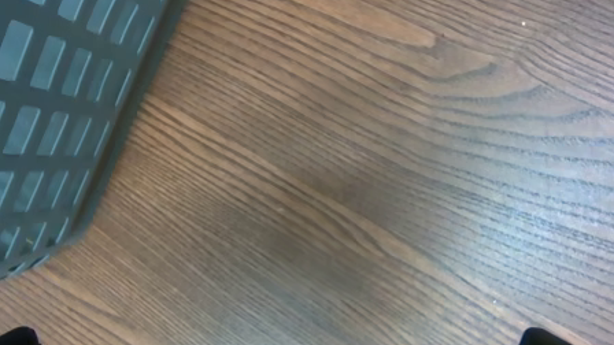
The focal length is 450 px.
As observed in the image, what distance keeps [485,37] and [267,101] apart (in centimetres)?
14.3

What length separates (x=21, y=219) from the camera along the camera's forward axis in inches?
9.52

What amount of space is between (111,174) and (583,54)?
32.5 centimetres

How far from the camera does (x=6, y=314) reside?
0.349m

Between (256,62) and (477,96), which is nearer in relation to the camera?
(477,96)

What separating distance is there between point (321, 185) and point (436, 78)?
0.327ft

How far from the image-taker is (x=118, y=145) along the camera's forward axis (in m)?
0.322

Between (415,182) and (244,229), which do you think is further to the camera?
(244,229)

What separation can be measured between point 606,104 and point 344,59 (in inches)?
6.13

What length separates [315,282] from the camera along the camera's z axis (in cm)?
30.1

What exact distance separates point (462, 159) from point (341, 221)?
0.279ft

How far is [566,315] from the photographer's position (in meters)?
0.273

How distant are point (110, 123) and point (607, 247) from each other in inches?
12.45

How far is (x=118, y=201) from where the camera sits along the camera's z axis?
0.332 m

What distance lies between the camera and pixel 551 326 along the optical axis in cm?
27.4

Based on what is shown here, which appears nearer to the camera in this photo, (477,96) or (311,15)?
(477,96)

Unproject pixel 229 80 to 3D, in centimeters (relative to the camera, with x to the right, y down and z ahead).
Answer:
(-5.6, -6.6, 31.8)

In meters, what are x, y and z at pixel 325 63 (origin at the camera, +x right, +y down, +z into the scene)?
(0.012, -0.073, 0.305)

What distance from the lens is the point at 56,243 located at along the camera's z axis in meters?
0.295

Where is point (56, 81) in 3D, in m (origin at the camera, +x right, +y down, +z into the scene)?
(-0.127, -0.047, 0.219)

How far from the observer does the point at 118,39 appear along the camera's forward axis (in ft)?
0.833
